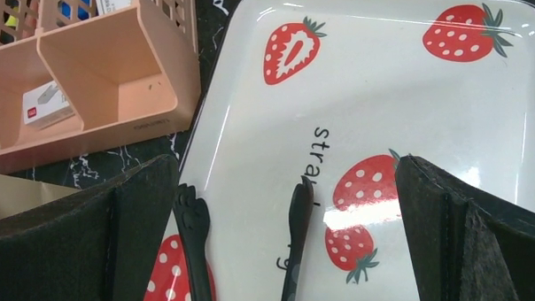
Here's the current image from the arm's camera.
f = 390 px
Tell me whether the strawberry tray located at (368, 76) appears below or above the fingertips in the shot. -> above
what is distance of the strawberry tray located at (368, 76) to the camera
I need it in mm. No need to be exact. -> 300 mm
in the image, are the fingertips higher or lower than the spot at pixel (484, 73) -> lower
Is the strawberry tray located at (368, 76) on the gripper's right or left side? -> right
